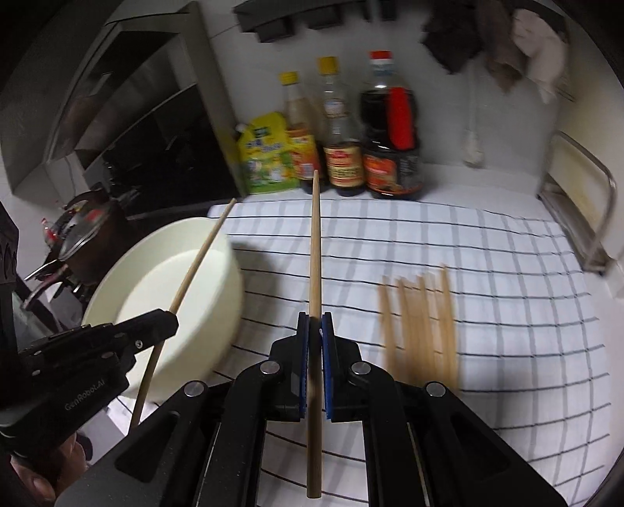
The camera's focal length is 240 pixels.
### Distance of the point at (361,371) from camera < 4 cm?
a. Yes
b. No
b. No

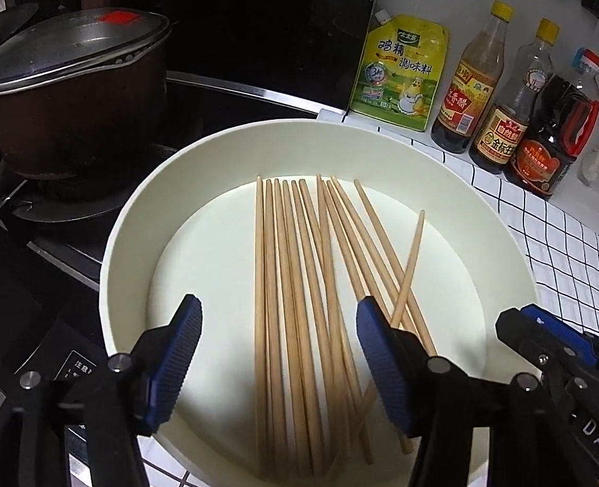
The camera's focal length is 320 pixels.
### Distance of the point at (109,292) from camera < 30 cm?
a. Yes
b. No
a. Yes

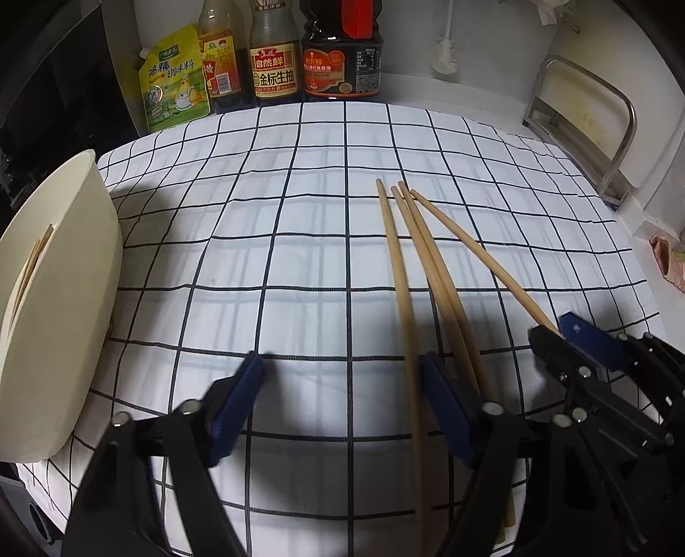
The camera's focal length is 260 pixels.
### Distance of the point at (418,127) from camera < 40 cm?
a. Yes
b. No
a. Yes

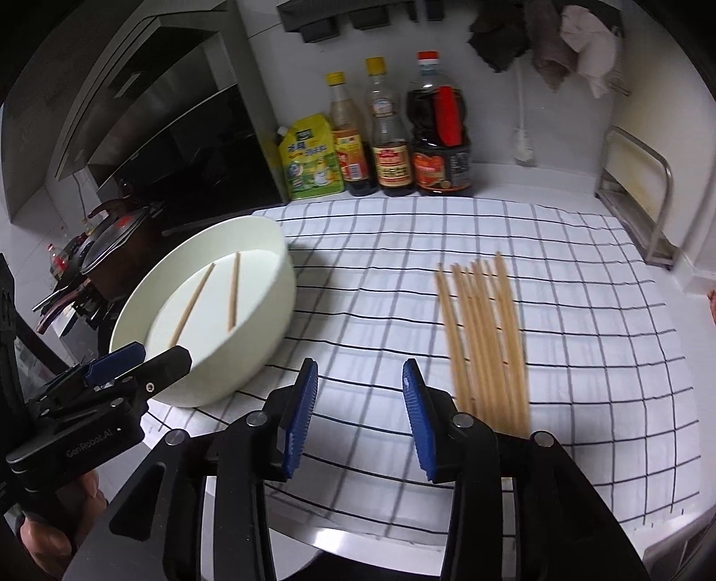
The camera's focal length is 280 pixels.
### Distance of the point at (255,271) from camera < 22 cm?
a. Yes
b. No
b. No

